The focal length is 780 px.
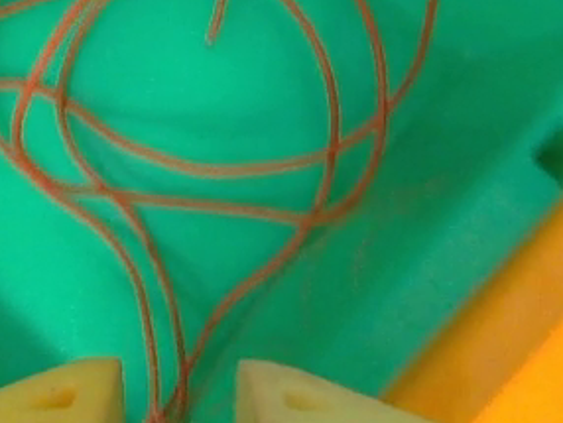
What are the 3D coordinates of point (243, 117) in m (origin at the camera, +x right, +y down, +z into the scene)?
(-0.009, -0.022, 0.183)

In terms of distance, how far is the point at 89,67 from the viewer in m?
0.180

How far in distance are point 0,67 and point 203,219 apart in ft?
0.202

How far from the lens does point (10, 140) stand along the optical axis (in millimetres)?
181

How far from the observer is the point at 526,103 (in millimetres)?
124

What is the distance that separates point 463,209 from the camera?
0.114 metres

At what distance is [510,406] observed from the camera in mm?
196

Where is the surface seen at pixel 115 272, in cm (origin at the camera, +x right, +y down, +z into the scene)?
(-4.0, 1.5, 18.6)

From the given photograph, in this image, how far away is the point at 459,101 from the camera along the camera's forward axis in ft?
0.523

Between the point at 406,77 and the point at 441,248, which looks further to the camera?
the point at 406,77

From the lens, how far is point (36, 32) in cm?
17.8

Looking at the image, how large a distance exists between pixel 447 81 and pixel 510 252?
0.240ft

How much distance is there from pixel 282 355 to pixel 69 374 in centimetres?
5.3

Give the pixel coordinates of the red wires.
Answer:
(156, 172)

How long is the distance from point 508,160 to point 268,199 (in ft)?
0.262

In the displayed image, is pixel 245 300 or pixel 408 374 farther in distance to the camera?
pixel 245 300

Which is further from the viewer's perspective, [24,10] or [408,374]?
[24,10]

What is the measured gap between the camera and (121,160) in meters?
0.183
